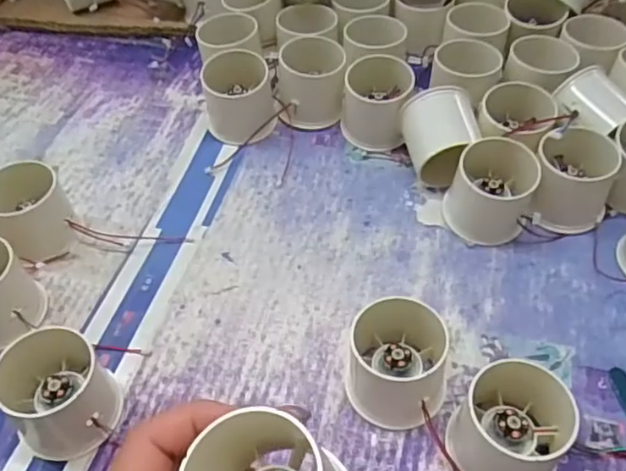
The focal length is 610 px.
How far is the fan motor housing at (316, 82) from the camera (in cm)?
47.6
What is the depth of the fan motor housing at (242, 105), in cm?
46.6
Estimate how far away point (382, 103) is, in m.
0.440
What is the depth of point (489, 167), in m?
0.382
